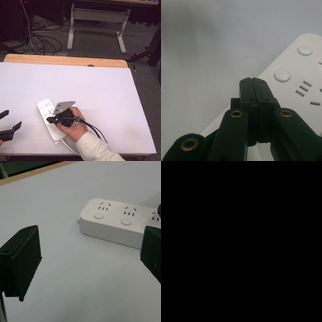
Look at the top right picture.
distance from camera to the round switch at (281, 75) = 5 in
